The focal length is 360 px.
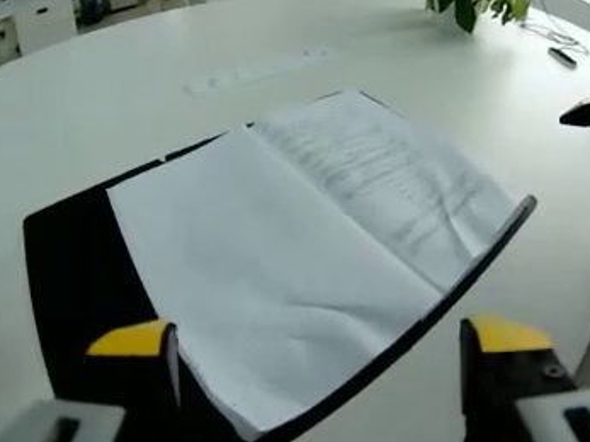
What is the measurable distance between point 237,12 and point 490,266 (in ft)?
2.894

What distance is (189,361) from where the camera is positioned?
236mm

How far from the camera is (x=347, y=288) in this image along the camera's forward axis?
0.903 feet

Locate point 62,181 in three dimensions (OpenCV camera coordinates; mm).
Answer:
(-282, -36, 365)

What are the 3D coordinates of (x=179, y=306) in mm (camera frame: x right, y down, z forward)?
(-90, 69, 266)

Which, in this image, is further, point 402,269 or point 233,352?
point 402,269

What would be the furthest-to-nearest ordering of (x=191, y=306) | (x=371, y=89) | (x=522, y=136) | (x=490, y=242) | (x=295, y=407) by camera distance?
(x=371, y=89) → (x=522, y=136) → (x=490, y=242) → (x=191, y=306) → (x=295, y=407)

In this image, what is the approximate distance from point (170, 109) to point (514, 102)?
1.853 feet

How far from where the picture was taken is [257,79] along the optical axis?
1.767 feet

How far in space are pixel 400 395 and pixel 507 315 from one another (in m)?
0.116

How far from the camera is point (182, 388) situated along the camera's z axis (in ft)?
0.729

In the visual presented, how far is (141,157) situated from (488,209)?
1.283 ft

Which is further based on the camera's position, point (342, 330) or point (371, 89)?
point (371, 89)

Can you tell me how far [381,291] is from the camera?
271 millimetres

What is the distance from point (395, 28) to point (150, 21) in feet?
2.168

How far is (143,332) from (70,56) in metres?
0.844

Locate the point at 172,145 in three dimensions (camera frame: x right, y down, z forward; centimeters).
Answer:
(-15.1, -8.8, 41.4)

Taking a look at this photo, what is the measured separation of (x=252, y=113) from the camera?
0.465 m

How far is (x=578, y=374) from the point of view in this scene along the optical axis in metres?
0.206

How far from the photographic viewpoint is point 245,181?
36.2 centimetres

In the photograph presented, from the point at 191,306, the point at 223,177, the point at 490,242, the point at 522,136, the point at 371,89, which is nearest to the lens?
the point at 191,306

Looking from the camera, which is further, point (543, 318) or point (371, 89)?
point (371, 89)

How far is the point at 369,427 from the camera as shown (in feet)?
0.680
